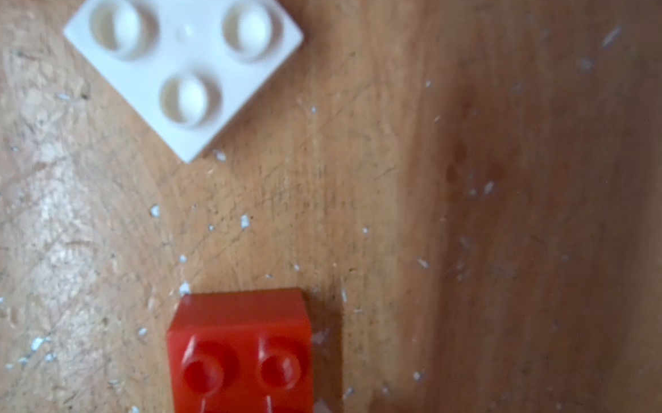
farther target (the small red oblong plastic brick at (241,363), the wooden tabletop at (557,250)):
wooden tabletop
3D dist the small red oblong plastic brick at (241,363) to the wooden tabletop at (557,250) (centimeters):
8.7
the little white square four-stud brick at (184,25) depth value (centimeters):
6.9
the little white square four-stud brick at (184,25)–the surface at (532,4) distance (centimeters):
8.0
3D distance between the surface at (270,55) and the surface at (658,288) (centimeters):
11.9
